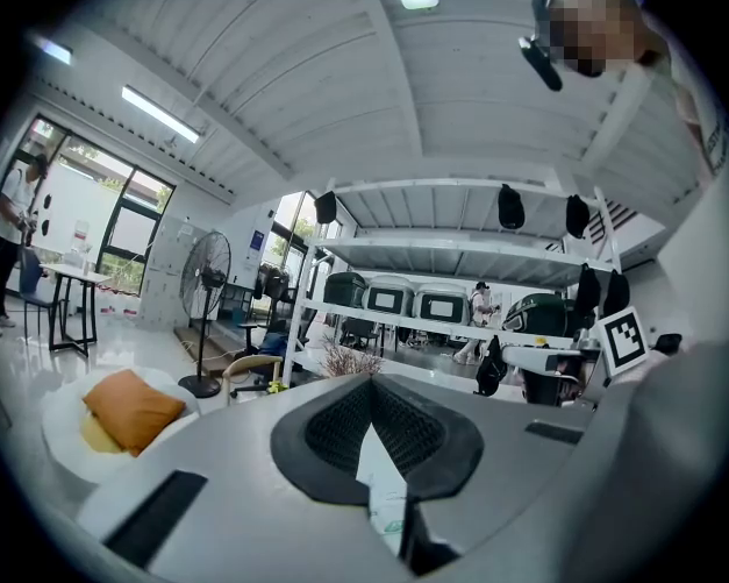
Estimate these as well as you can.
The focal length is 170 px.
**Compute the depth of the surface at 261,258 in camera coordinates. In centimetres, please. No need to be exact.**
From where the picture was taken, the surface at 261,258 is about 396 cm away.

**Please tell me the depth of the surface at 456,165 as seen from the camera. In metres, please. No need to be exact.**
From where the picture was taken, the surface at 456,165 is about 1.43 m away.

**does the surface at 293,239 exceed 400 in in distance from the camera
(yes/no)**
No.

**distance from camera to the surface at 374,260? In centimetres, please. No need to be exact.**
The camera is separated from the surface at 374,260 by 137 cm.

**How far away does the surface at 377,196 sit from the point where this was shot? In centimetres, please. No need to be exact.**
The surface at 377,196 sits 120 cm from the camera.

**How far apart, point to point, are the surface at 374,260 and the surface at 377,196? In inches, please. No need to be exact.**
The surface at 377,196 lies at a distance from the surface at 374,260 of about 19 in.

